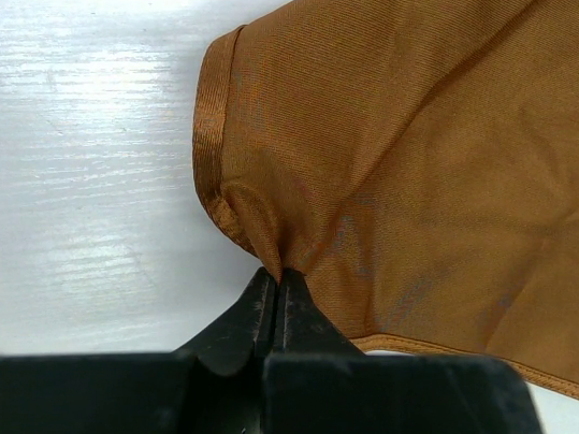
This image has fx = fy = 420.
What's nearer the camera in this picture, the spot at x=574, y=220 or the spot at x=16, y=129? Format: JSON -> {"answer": "spot at x=16, y=129"}
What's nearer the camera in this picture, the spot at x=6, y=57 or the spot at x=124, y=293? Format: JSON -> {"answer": "spot at x=6, y=57"}
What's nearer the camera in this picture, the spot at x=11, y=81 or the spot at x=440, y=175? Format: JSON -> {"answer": "spot at x=11, y=81"}
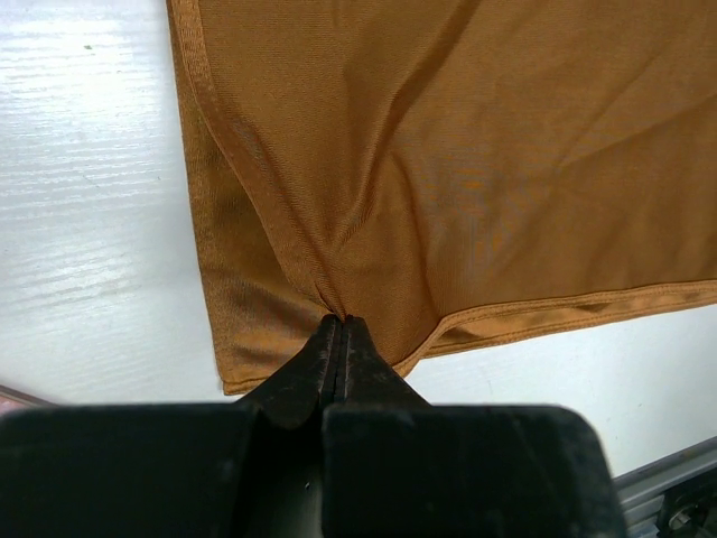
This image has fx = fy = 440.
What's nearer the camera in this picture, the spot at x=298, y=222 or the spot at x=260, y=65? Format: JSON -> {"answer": "spot at x=260, y=65"}
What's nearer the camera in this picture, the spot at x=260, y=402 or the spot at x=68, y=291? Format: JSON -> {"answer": "spot at x=260, y=402"}
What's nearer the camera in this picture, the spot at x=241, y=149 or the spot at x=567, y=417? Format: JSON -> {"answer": "spot at x=567, y=417"}
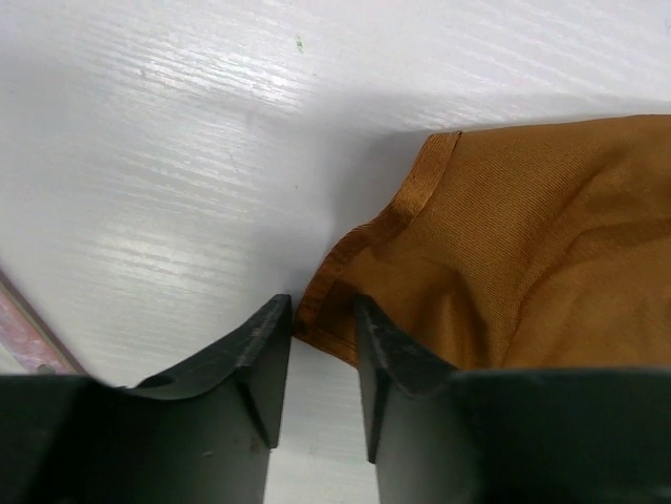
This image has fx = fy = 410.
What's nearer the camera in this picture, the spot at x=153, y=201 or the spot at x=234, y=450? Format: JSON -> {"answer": "spot at x=234, y=450"}
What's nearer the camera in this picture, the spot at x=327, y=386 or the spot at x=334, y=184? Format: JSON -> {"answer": "spot at x=334, y=184"}
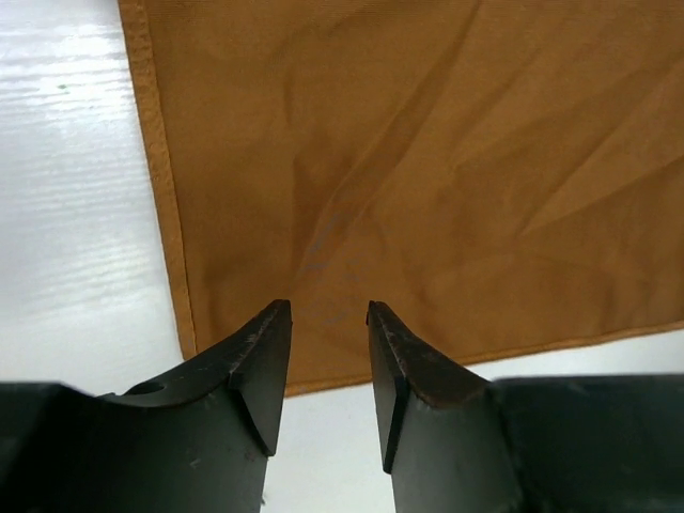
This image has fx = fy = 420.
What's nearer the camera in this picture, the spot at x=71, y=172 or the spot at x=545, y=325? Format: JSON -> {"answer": "spot at x=71, y=172"}
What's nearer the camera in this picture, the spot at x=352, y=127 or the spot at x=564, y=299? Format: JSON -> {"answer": "spot at x=352, y=127"}
